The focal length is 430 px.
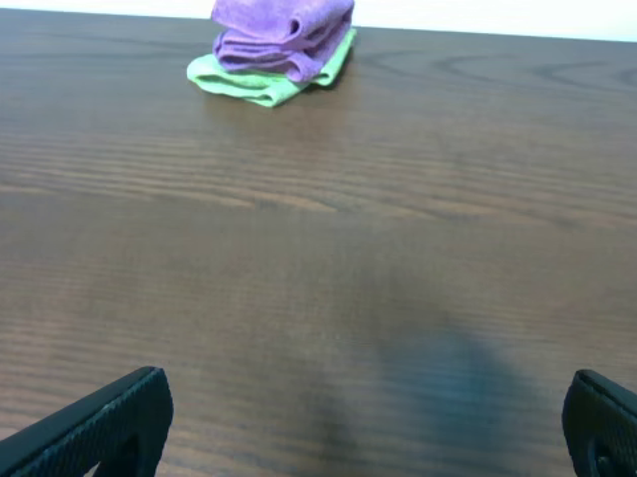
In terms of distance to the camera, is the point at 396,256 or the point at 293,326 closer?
the point at 293,326

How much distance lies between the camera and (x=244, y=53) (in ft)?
1.32

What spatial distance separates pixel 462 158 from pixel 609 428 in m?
0.31

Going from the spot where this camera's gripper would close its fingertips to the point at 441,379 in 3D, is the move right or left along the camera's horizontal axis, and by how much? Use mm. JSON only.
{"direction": "right", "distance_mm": 58}

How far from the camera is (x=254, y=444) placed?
0.21 metres

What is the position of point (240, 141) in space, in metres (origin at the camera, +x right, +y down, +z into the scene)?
(-0.067, -0.086, 0.389)

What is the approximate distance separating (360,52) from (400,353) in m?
0.39

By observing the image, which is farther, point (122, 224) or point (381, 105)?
point (381, 105)

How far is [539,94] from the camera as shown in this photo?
430 millimetres

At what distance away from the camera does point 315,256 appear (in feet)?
0.96

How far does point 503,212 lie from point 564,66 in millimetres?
280

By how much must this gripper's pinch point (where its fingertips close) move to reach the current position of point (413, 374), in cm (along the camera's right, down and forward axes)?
(4.3, 4.1, 13.7)

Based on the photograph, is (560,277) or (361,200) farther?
(361,200)

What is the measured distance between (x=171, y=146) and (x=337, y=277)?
20.4cm

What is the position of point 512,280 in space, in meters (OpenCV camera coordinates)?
(0.128, 0.027, 0.271)

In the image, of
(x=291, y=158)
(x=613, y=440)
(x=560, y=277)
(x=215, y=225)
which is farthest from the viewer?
(x=291, y=158)

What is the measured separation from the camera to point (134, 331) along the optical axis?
26.2 cm

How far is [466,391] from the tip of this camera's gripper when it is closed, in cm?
15.4

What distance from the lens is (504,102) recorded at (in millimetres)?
420

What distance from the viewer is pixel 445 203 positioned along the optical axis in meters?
0.32

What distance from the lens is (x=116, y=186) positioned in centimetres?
35.3

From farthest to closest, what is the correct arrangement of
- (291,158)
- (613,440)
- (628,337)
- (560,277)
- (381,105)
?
1. (381,105)
2. (291,158)
3. (560,277)
4. (628,337)
5. (613,440)

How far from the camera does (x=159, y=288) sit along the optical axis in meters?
0.28

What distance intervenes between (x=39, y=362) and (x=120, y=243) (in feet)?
0.29

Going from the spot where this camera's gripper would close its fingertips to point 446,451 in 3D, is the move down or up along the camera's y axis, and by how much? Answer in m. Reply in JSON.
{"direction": "down", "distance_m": 0.070}

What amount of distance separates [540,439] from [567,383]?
37 millimetres

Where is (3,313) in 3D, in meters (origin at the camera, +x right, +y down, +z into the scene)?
(-0.186, 0.045, 0.276)
